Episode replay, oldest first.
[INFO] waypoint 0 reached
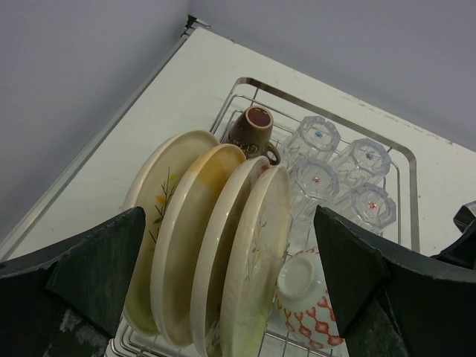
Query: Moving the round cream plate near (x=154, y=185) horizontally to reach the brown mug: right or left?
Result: right
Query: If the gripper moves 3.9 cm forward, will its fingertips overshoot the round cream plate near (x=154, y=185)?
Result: no
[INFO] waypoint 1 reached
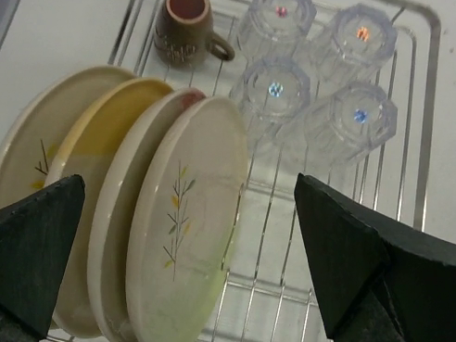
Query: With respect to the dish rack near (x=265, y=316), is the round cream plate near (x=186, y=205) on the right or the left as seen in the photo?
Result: left
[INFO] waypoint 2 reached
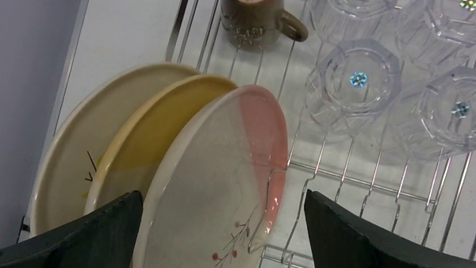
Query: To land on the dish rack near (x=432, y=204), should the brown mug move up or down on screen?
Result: down
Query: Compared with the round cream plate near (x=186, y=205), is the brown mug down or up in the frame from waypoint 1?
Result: up
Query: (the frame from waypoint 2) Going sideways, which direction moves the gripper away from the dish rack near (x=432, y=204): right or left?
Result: left
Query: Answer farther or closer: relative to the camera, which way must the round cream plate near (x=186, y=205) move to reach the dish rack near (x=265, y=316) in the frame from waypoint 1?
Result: farther
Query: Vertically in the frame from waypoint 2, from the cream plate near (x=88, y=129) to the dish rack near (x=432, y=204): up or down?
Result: down
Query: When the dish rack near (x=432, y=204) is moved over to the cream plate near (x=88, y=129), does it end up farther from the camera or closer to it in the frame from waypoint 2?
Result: closer
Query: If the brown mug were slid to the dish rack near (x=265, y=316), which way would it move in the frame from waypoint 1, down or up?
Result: down
